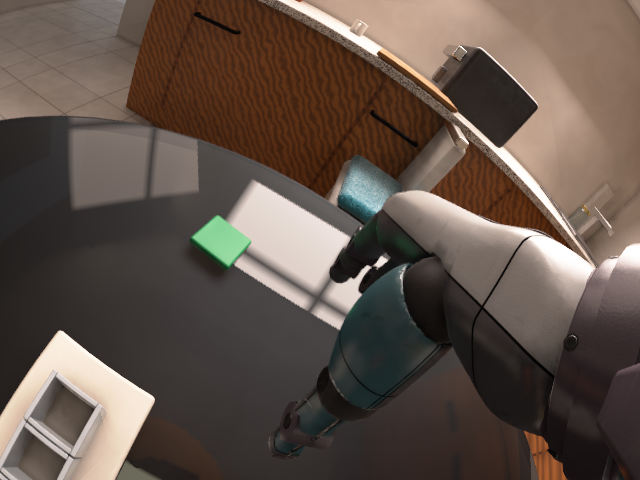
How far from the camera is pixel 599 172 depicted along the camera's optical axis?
5.882ft

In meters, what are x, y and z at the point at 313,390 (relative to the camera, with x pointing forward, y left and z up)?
(0.129, 0.003, -0.068)

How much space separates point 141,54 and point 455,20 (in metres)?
1.940

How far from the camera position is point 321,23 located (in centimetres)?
100.4

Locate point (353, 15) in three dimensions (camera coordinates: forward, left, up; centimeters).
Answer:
(168.6, -22.5, 150.8)

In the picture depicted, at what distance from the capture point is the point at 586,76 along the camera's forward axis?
142.4cm

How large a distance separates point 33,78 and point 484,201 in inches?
112.41

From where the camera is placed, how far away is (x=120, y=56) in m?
1.830

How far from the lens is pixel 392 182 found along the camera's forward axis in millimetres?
1288

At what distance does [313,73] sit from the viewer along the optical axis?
4.032 feet

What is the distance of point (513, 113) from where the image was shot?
4.066 feet

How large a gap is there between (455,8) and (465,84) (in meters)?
0.836

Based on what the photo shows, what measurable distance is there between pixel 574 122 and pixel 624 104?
55.1 centimetres

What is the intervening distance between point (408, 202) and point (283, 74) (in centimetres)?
136.0

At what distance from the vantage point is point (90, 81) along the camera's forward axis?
1.477m

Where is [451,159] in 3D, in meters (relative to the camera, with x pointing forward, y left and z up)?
(1.045, -0.486, 0.298)

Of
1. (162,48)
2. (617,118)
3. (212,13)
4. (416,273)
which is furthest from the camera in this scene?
(617,118)

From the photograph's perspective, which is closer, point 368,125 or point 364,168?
point 364,168

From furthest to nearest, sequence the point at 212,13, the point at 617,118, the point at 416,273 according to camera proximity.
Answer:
the point at 617,118
the point at 212,13
the point at 416,273

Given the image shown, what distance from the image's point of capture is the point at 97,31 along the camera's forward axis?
191.1cm

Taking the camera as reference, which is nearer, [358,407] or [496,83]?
[358,407]

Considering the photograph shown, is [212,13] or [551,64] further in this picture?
[551,64]

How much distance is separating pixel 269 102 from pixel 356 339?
1.451 m
